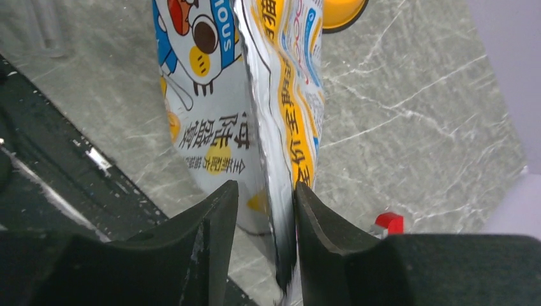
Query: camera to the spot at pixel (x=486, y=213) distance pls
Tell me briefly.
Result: Estimated at 0.661 metres.
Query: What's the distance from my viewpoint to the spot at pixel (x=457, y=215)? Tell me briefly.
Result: That's 0.616 metres.
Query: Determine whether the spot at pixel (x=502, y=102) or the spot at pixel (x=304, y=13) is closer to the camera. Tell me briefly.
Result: The spot at pixel (x=304, y=13) is closest.
